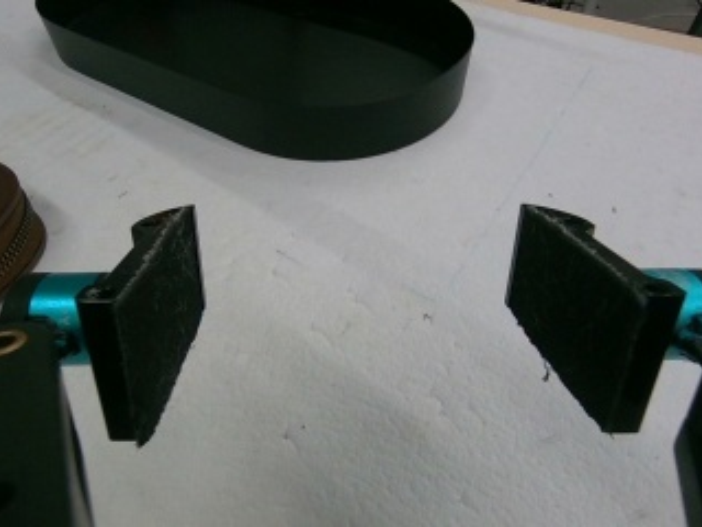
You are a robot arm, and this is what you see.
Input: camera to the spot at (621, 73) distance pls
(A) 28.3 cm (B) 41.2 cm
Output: (A) 28.3 cm
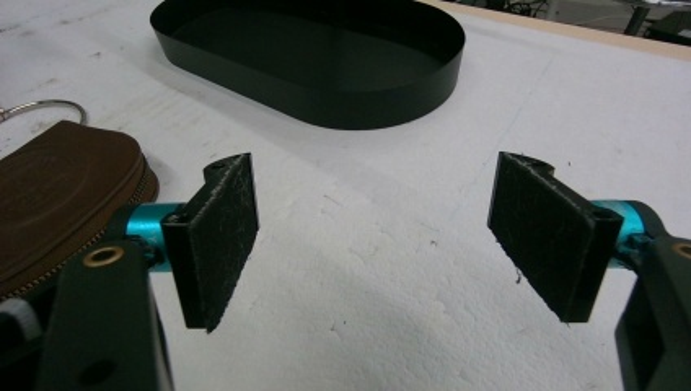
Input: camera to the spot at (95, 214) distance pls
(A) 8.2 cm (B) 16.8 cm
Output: (B) 16.8 cm
